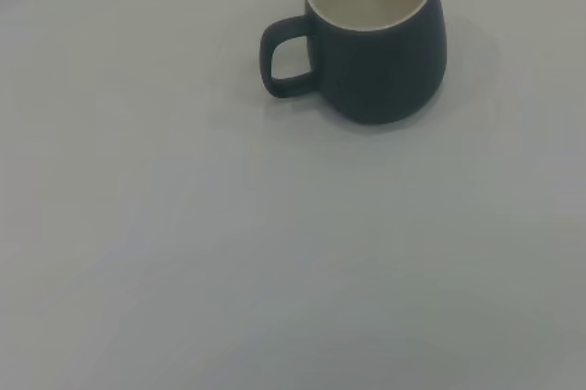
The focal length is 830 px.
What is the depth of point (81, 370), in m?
0.506
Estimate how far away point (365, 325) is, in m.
0.506
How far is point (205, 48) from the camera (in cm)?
60.7
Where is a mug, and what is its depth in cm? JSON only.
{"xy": [375, 34], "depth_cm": 49.5}
